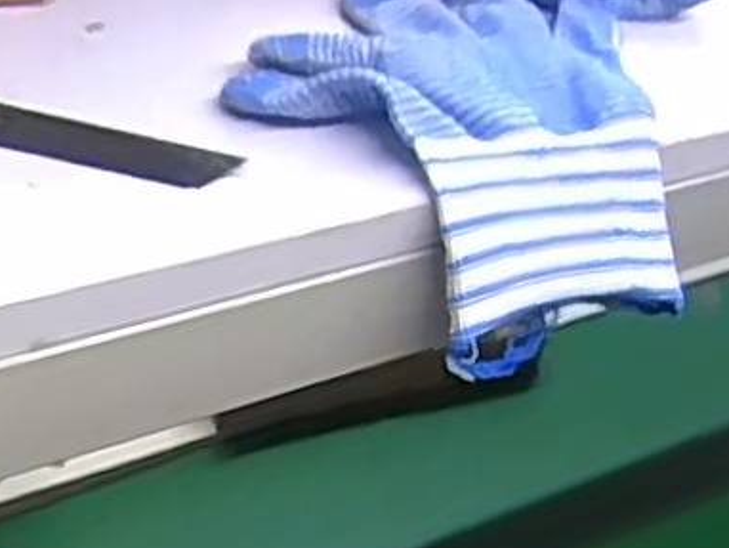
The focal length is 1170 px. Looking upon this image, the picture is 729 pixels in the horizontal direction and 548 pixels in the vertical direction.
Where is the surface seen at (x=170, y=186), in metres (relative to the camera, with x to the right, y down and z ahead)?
(-0.054, -0.025, 0.326)

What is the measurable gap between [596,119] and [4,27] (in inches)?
8.00

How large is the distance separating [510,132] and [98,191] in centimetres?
12.3

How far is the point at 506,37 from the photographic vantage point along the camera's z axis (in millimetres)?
406

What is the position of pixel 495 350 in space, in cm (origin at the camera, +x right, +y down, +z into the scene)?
(3.8, 2.2, 34.2)

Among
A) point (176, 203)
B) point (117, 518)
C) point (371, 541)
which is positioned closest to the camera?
point (176, 203)

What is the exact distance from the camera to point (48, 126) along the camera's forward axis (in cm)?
34.6

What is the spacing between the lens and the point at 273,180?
0.332 meters

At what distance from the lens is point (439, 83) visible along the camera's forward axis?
363mm

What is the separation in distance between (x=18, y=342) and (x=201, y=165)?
76 mm

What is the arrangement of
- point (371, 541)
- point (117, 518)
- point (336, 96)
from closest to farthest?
1. point (336, 96)
2. point (371, 541)
3. point (117, 518)

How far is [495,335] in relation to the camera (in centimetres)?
33.8

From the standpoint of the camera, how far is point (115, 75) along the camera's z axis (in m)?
0.381

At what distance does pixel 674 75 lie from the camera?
2.252 ft

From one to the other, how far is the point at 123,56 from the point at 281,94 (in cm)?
7.4

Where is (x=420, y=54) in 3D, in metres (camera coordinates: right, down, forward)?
(0.018, -0.070, 0.373)

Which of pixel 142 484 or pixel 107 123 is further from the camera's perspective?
pixel 142 484

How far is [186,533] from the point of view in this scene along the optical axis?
86.2cm

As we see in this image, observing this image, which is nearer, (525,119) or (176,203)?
(176,203)

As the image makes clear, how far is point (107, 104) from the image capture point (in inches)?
14.22

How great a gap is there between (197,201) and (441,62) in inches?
3.87

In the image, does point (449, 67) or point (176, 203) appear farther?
point (449, 67)

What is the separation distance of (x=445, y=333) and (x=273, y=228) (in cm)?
5.9
